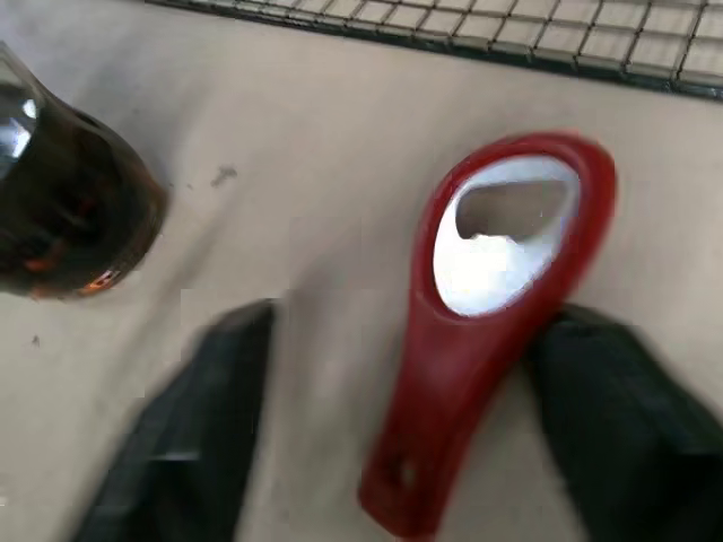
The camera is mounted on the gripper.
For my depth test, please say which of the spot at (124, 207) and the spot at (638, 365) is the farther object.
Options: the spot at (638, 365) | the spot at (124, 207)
the spot at (124, 207)
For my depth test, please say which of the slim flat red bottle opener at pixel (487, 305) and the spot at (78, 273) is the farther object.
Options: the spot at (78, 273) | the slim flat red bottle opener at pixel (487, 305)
the spot at (78, 273)
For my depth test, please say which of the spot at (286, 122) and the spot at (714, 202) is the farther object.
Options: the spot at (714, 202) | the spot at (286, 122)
the spot at (286, 122)
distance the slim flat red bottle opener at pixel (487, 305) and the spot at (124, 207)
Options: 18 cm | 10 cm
10 cm
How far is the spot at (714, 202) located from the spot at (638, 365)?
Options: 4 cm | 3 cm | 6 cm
6 cm
